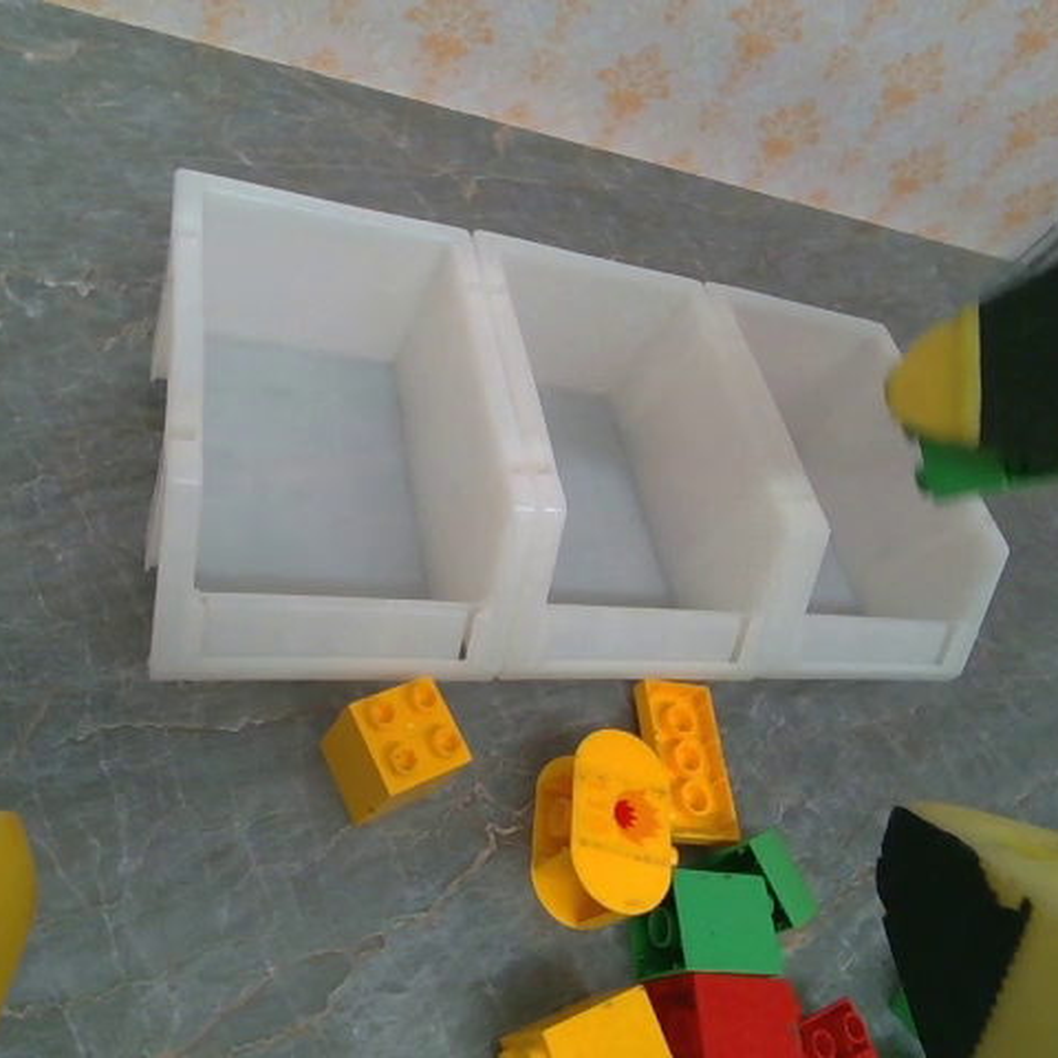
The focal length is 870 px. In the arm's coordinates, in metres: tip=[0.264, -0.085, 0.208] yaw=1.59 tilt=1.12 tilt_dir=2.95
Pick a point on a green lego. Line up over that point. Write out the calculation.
Green lego: pixel (765, 858)
Where the gripper would land: (178, 1034)
Gap right in the picture ≈ 0.192 m
Gap up in the picture ≈ 0.060 m
Picture right, in the arm's axes = (cos(yaw), sin(yaw)) = (cos(1.59), sin(1.59)) = (-0.019, 1.000)
Picture up, in the arm's axes = (-sin(yaw), cos(yaw)) = (-1.000, -0.019)
Move = gap right × picture right + gap up × picture up = 0.192 × (-0.019, 1.000) + 0.060 × (-1.000, -0.019) = (-0.064, 0.191) m
Goal = tip + move = (0.264, -0.085) + (-0.064, 0.191) = (0.200, 0.106) m
Length of the move = √((-0.064)² + 0.191²) = 0.201 m
Lined up before moving (within 0.02 m)? 0.201 ≥ 0.02, so no
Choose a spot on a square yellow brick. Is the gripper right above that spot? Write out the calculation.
Square yellow brick: pixel (393, 743)
Where the gripper would land: (178, 1034)
Gap right in the picture ≈ 0.048 m
Gap up in the picture ≈ 0.079 m
Picture right, in the arm's axes = (cos(yaw), sin(yaw)) = (cos(1.59), sin(1.59)) = (-0.019, 1.000)
Picture up, in the arm's axes = (-sin(yaw), cos(yaw)) = (-1.000, -0.019)
Move = gap right × picture right + gap up × picture up = 0.048 × (-0.019, 1.000) + 0.079 × (-1.000, -0.019) = (-0.080, 0.046) m
Goal = tip + move = (0.264, -0.085) + (-0.080, 0.046) = (0.184, -0.039) m
Length of the move = √((-0.080)² + 0.046²) = 0.092 m
Lined up (within 0.02 m)? 0.092 ≥ 0.02, so no
